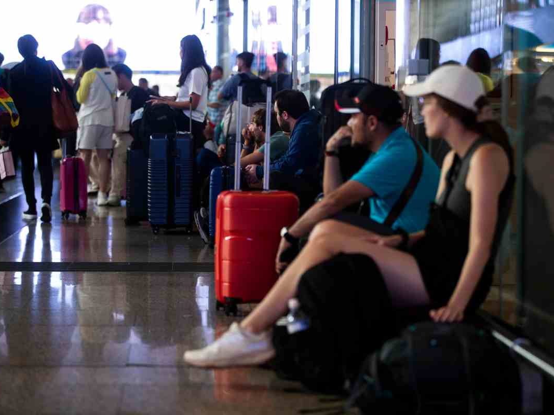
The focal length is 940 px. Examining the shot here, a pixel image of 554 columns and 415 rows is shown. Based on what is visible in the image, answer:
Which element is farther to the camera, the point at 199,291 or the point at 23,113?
the point at 23,113

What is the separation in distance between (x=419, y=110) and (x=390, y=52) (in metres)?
1.86

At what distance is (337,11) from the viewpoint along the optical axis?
811 centimetres

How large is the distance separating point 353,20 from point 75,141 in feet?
21.2

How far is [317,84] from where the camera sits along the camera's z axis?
9.07m

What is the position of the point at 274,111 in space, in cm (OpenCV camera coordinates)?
(-2, -80, 782)

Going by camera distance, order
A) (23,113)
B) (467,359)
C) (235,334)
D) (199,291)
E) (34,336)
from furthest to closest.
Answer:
1. (23,113)
2. (199,291)
3. (34,336)
4. (235,334)
5. (467,359)

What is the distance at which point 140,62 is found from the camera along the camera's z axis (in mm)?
20514

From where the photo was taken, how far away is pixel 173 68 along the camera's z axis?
21.2 meters

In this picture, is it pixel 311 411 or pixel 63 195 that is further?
pixel 63 195

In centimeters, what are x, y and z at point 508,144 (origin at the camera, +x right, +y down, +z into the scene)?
(80, -22, 326)

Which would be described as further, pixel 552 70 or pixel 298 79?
pixel 298 79

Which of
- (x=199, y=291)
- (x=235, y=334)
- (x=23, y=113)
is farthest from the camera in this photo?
(x=23, y=113)

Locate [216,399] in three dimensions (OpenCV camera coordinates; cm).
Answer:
(-21, 67, 328)

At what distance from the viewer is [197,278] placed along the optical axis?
595 centimetres

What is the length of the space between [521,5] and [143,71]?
58.3ft

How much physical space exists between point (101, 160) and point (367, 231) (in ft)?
25.4

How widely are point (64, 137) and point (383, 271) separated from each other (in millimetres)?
6451

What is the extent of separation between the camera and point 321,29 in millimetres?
8838

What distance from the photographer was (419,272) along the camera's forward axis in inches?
133

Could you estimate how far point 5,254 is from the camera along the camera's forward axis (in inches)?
272

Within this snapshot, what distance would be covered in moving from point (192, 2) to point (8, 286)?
1440 centimetres

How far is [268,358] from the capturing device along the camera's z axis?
351 cm
